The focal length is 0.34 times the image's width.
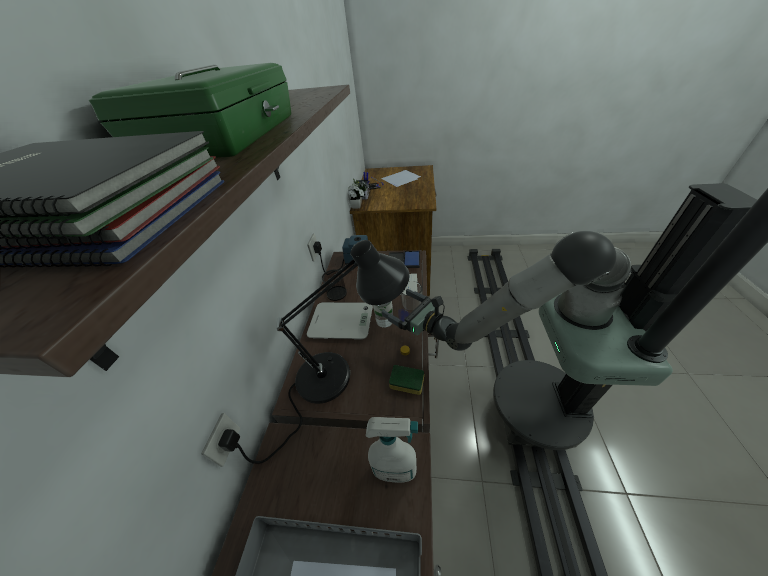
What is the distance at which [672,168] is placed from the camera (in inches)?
81.70

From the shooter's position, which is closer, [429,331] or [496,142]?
[429,331]

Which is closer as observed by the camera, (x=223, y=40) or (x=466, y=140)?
(x=223, y=40)

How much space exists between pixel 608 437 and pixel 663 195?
1.975m

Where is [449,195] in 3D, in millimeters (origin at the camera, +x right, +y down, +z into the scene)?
(545, -769, 2369)

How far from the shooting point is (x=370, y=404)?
0.817 meters

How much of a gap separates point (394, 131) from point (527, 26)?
0.942 m

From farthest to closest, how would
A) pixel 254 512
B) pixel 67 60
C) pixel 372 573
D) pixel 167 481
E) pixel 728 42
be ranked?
pixel 728 42, pixel 254 512, pixel 372 573, pixel 167 481, pixel 67 60

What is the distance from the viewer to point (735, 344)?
1.700m

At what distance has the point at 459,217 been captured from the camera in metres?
2.496

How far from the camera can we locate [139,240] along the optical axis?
0.223 m

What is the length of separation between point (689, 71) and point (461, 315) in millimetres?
1995

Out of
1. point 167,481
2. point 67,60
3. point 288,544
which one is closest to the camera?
point 67,60

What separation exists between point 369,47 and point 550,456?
2497 mm

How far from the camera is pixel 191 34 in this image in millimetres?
551

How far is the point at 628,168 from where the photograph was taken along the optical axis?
2.103m

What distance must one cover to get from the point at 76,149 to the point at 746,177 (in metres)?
3.297

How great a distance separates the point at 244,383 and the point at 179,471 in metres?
0.218

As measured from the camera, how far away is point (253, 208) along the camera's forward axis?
2.481 ft

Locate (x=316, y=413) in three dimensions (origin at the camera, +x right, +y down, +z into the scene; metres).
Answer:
(-0.192, 0.357, 0.811)

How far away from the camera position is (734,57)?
1650 mm

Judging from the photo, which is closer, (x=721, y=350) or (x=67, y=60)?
(x=67, y=60)

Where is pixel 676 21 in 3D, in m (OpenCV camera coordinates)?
(1.616, -1.473, 1.575)
